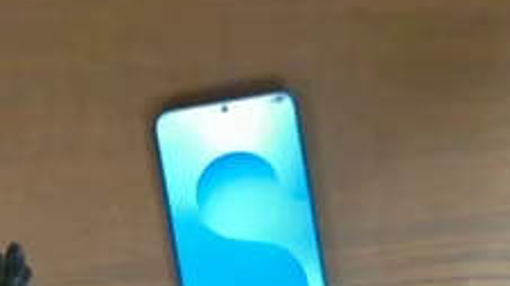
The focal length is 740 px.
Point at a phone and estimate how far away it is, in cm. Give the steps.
Position in the image: (229, 138)
Opposite edges: (177, 260), (317, 237)
Span in pixels = sqrt((317 - 177)**2 + (260 - 237)**2) = 142 px
Physical span ~ 7.3 cm
Distance = focal length * physical span / span in pixels = 740 * 7.3 / 142 = 38.0 cm
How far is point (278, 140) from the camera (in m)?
0.383
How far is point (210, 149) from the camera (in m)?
0.378
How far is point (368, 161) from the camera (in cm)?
40.0
